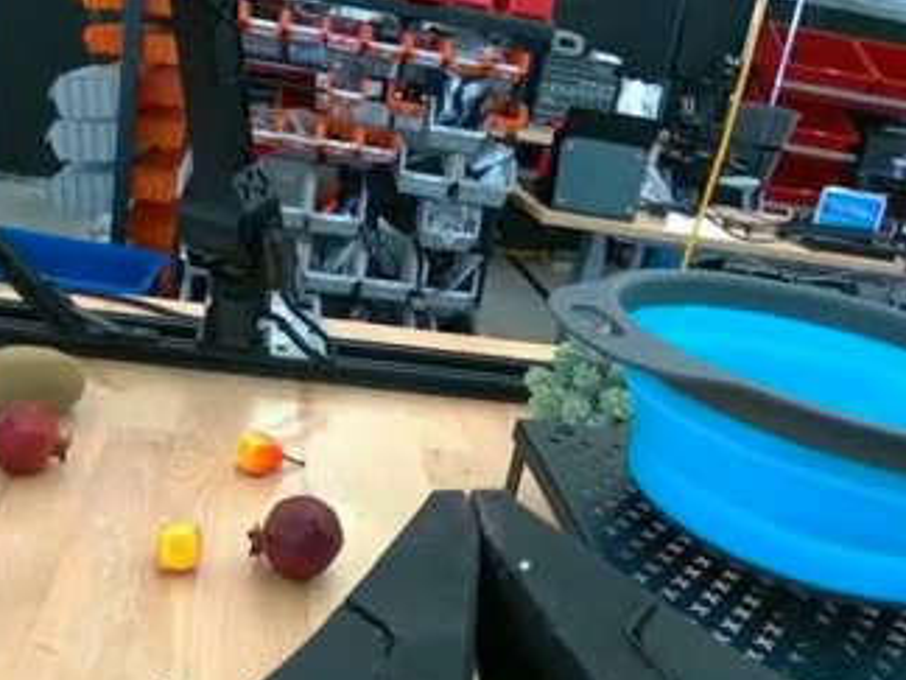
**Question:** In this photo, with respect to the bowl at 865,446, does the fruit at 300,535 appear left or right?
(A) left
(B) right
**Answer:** (A) left

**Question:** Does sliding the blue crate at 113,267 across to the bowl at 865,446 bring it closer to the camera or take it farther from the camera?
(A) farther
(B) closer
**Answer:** (B) closer

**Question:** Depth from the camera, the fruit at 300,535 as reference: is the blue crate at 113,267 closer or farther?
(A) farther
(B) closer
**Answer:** (A) farther

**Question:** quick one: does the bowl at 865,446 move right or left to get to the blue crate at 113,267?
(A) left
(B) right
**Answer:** (A) left

